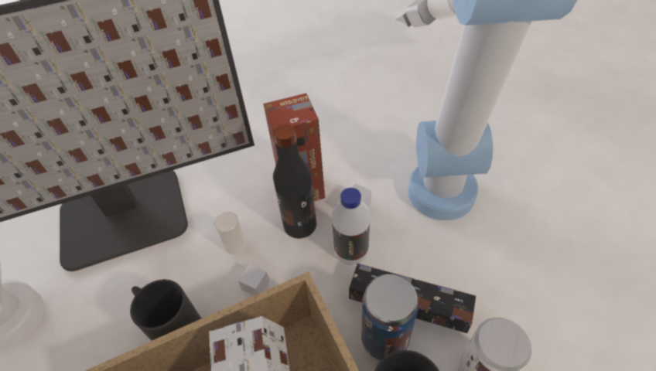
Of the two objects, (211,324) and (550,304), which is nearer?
(211,324)

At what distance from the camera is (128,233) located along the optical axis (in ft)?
2.625

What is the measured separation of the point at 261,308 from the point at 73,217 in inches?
17.74

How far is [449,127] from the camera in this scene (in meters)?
0.648

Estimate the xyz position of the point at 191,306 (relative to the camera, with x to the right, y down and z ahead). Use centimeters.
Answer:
(-19.3, 17.1, 63.5)

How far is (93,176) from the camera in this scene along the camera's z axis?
736mm

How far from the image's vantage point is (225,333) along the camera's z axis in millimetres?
539

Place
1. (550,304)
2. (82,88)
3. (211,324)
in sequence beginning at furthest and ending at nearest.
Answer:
(550,304)
(82,88)
(211,324)

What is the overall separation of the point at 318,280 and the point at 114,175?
38.2cm

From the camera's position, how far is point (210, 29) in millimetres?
627

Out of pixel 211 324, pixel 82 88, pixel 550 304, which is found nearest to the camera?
pixel 211 324

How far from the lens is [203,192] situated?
86.5 cm

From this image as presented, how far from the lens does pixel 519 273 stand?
727 millimetres

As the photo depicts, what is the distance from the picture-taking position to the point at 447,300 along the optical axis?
2.176 ft

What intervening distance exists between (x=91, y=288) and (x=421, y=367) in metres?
0.541

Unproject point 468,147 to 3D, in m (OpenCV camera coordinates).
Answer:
(0.211, -0.058, 0.676)

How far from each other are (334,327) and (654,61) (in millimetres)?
1016

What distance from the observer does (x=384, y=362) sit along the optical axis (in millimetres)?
581

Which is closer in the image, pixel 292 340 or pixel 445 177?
pixel 292 340

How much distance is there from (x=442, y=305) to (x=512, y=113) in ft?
1.657

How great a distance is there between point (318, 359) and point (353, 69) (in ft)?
2.257

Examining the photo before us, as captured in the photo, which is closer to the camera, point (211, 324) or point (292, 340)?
point (211, 324)

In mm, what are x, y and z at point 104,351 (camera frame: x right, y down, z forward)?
(-338, 250, 678)
